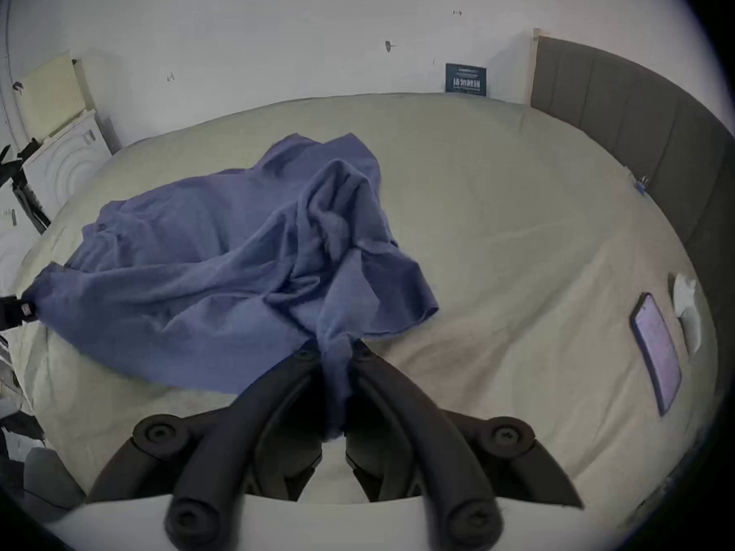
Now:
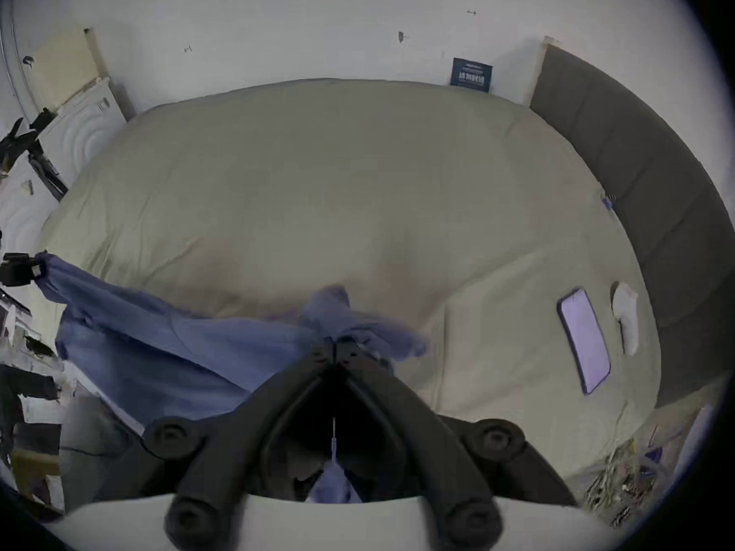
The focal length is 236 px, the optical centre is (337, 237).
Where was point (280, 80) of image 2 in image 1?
[265, 104]
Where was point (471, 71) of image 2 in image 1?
[465, 76]
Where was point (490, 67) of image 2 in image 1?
[484, 70]
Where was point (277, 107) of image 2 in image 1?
[258, 127]
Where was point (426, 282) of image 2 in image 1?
[478, 325]
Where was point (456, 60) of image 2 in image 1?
[448, 66]
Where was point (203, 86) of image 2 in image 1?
[186, 117]
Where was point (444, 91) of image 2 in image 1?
[442, 97]
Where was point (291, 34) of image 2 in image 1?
[272, 54]
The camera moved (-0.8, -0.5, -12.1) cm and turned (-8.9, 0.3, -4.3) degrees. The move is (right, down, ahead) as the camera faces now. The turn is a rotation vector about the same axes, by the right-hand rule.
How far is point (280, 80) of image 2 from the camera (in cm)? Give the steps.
In image 1: (265, 104)
Lens distortion: too large to triangulate
Estimated depth ≈ 87.5 cm
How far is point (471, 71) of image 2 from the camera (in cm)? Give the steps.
In image 1: (465, 76)
Lens distortion: too large to triangulate
Estimated depth ≈ 71.2 cm
